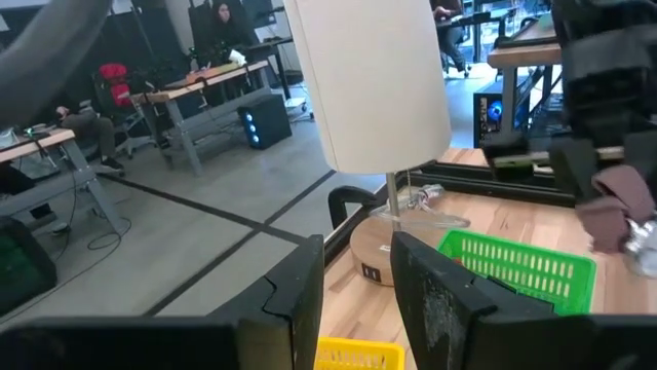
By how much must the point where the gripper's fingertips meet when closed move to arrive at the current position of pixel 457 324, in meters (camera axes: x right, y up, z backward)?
(0.014, -0.007, 0.046)

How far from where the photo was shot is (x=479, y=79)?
142.78 inches

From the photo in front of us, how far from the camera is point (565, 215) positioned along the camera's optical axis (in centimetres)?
48.8

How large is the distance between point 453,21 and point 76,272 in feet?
13.002

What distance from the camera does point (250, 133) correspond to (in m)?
3.619

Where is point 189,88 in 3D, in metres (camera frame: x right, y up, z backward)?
(-1.334, 0.937, -3.127)

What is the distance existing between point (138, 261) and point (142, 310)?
0.552 meters

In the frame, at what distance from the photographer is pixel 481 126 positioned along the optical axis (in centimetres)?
223.1

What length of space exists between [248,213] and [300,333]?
2.515 m

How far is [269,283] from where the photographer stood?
0.231ft

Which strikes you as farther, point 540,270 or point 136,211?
point 136,211

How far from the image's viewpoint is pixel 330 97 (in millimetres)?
342

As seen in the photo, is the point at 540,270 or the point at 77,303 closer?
the point at 540,270

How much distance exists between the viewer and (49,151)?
250.8cm

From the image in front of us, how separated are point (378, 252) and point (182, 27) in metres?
4.341

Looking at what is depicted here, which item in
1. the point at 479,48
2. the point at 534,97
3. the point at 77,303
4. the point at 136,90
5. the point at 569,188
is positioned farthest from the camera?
the point at 479,48

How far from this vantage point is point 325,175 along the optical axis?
2791mm

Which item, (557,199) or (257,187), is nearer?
(557,199)

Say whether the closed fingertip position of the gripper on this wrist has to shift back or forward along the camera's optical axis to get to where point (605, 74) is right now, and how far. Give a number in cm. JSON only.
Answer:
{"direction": "forward", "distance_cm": 12.0}

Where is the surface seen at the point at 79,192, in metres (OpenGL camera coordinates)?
(-2.196, -0.039, -2.879)

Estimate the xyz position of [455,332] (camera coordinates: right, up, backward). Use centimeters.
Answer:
(2.4, -2.8, -6.4)

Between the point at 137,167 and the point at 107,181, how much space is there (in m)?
0.371

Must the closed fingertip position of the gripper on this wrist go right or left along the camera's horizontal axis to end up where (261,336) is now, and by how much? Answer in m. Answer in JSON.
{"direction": "left", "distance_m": 0.019}

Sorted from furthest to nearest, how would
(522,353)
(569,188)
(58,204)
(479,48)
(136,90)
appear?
(479,48) > (136,90) > (58,204) > (569,188) > (522,353)

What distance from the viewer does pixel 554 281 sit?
1.186ft

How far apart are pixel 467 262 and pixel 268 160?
3.057 meters

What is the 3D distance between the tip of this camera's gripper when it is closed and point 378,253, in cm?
35.6
